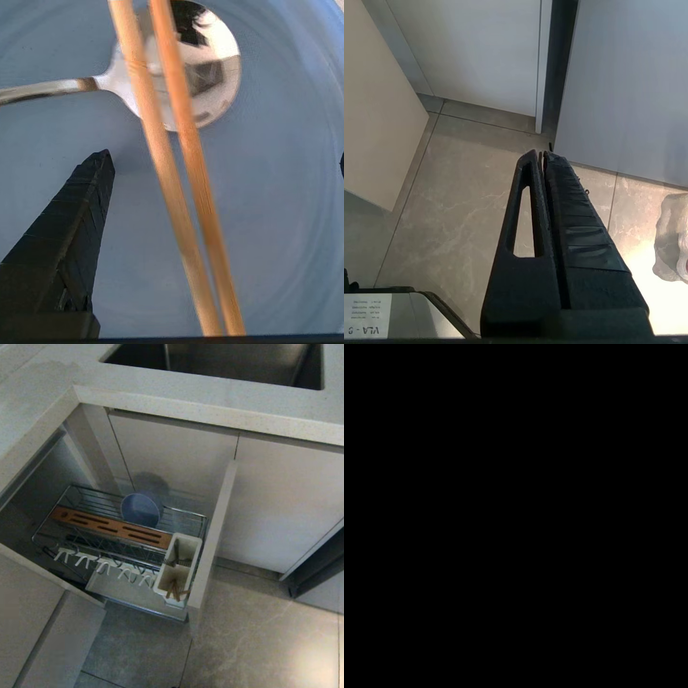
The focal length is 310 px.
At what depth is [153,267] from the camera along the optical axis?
135 mm

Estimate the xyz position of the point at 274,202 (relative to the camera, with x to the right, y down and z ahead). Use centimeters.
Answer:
(4.8, 1.4, 14.1)

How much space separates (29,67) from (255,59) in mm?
93

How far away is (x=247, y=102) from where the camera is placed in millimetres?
137

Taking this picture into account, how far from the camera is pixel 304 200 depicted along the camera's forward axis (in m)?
0.14

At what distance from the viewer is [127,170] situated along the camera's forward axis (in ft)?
0.43

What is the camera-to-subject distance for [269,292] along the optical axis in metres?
0.14

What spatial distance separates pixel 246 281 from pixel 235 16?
0.12 m

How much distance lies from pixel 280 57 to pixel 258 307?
117mm

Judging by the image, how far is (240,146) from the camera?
139 mm

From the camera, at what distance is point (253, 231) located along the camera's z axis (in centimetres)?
14.1

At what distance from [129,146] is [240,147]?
49 mm

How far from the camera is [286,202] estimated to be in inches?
5.55

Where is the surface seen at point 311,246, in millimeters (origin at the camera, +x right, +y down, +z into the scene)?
(67, 36, 141)

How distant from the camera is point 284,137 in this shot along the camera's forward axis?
14.0 centimetres

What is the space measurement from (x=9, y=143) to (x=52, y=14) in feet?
0.17

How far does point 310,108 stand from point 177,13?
0.236ft

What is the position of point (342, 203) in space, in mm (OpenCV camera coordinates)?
(79, 15, 137)
